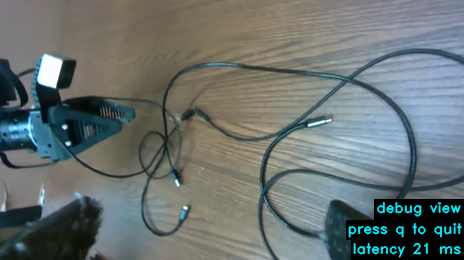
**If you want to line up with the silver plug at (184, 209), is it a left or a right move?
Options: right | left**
left

